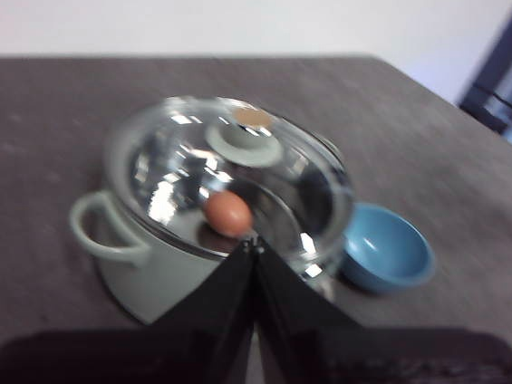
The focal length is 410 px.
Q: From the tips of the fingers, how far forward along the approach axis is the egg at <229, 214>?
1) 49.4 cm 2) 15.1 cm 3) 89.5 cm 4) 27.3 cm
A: 4
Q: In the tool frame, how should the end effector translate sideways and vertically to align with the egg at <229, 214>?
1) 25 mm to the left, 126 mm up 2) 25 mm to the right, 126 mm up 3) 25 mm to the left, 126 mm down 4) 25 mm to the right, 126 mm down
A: 3
